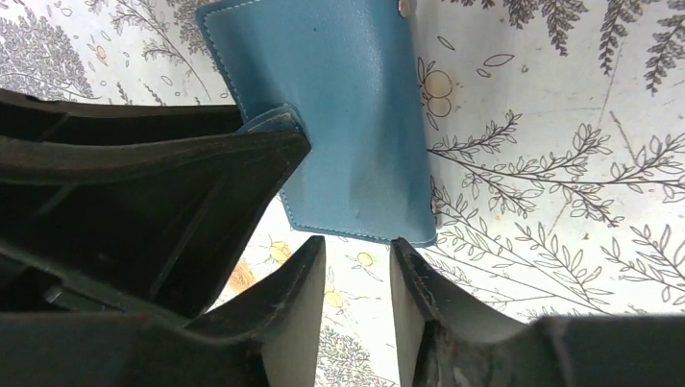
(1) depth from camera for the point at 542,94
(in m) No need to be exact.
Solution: The point at 542,94 appears at a camera distance of 0.13 m.
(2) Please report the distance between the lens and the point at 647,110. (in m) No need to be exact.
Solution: The estimated depth of the point at 647,110 from the camera is 0.11 m.
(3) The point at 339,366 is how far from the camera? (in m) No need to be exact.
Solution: The estimated depth of the point at 339,366 from the camera is 0.26 m.
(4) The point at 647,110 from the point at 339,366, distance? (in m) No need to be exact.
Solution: Taking depth into account, the point at 647,110 and the point at 339,366 are 0.21 m apart.
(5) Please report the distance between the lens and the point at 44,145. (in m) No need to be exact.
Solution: The point at 44,145 is at a depth of 0.11 m.
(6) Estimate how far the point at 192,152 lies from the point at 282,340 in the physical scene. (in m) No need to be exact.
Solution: A string stretched from the point at 282,340 to the point at 192,152 would measure 0.07 m.
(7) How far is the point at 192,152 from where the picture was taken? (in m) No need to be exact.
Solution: The range from the camera to the point at 192,152 is 0.13 m.
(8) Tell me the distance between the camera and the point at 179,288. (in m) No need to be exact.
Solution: From where the picture was taken, the point at 179,288 is about 0.14 m away.
